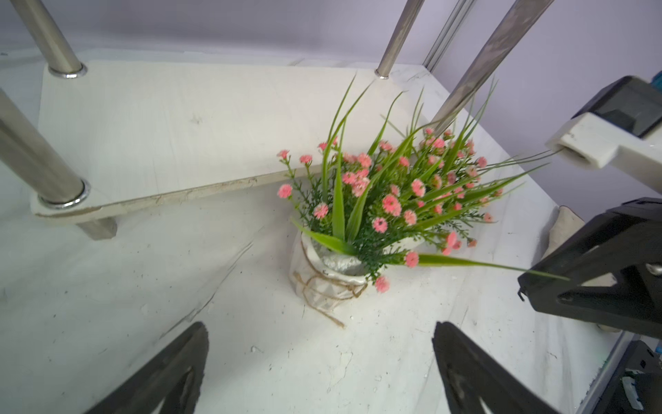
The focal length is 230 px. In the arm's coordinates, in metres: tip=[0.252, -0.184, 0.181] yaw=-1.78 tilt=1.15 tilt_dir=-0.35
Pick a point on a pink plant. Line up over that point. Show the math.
Pink plant: pixel (380, 225)
Where the gripper would land: (276, 371)
Gap right in the image ≈ 0.041 m
Gap up in the image ≈ 0.065 m
Image right, in the arm's axes = (cos(yaw), sin(yaw)) = (cos(-1.78), sin(-1.78)) = (-0.208, -0.978)
Image up, in the arm's axes = (-sin(yaw), cos(yaw)) = (0.978, -0.208)
Move = gap right * image right + gap up * image up = 0.041 * (-0.208, -0.978) + 0.065 * (0.978, -0.208) = (0.055, -0.054) m
Target = tip + move = (0.252, -0.184) + (0.055, -0.054) = (0.307, -0.238) m
Distance to move = sqrt(0.055^2 + (-0.054)^2) = 0.077 m
Lined up before moving (within 0.02 m)? 0.077 >= 0.02, so no
